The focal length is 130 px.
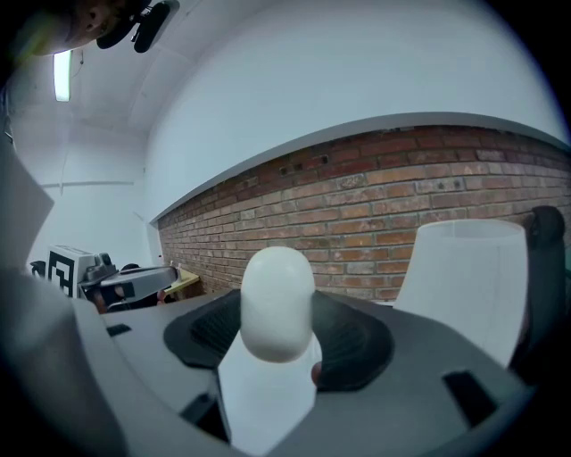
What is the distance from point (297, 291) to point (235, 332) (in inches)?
2.09

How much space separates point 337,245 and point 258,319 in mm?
507

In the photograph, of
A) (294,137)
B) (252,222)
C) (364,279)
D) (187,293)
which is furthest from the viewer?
(187,293)

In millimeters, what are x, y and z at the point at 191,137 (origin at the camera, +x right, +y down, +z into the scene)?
(-622, -616, 729)

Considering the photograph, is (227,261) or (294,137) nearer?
(294,137)

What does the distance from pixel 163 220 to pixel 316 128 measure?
207.4 cm

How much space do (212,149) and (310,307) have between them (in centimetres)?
81.6

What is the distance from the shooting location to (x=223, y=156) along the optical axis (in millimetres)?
588

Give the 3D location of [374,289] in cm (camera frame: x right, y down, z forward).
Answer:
(38.1, 25.8, 46.0)

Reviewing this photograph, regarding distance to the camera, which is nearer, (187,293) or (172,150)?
(172,150)

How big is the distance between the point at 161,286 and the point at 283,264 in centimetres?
18.5

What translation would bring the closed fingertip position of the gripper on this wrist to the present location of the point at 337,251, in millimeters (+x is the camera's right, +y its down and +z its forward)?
(239, 48, 420)

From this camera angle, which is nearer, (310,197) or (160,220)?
(310,197)

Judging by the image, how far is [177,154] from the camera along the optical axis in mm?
838

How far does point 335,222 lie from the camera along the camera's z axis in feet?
1.714

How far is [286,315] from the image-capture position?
81mm

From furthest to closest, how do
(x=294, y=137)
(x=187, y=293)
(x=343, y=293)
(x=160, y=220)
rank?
(x=160, y=220), (x=187, y=293), (x=343, y=293), (x=294, y=137)

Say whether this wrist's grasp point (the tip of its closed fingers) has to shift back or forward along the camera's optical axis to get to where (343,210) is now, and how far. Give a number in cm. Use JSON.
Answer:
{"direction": "forward", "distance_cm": 39.4}

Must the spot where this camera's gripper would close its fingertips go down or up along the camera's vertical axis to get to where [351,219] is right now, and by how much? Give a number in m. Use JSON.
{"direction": "up", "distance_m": 0.083}

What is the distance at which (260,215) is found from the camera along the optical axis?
696 millimetres

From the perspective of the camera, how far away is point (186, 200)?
3.139ft

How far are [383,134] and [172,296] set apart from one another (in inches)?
117.11

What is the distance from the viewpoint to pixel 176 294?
5.390 ft

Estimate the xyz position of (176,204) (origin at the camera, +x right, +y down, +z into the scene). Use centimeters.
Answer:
(-93.1, -19.5, 100.9)

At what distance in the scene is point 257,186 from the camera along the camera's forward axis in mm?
685

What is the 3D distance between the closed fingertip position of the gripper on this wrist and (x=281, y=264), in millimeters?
30
